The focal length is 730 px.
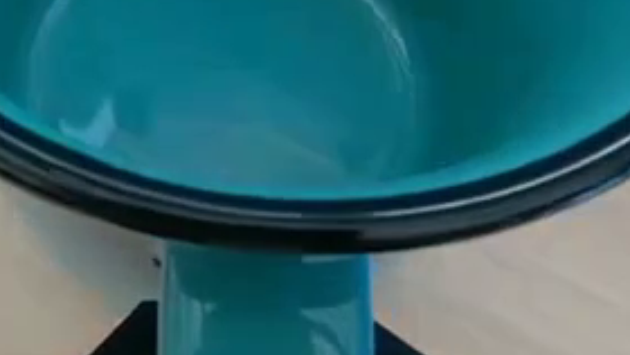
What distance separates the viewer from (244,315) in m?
0.08

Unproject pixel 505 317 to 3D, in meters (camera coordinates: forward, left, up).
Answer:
(0.173, -0.041, -0.031)

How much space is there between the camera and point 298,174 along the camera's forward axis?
125 mm

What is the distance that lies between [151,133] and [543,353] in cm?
10.2

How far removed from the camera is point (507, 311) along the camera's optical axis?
0.17 meters

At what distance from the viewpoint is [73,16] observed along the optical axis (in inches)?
4.98

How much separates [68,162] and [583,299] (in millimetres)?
143

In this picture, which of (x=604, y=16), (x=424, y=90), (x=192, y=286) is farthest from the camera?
(x=424, y=90)

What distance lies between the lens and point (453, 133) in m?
0.12

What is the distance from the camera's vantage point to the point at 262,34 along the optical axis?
13.3 cm

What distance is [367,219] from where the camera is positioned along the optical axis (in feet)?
0.22

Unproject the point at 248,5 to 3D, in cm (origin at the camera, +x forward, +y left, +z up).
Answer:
(13.4, 1.2, 3.1)

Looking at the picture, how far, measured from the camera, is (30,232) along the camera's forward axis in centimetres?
15.8

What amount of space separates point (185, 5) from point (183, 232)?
0.08 m

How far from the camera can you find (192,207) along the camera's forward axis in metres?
0.06

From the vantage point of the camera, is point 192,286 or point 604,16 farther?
point 604,16

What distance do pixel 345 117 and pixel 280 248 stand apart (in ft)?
0.22

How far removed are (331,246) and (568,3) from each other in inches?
2.38

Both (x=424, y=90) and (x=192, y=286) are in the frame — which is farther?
(x=424, y=90)

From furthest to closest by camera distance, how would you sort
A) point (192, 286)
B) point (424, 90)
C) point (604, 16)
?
point (424, 90) → point (604, 16) → point (192, 286)

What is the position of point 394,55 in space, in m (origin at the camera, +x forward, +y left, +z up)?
(0.137, -0.013, 0.022)
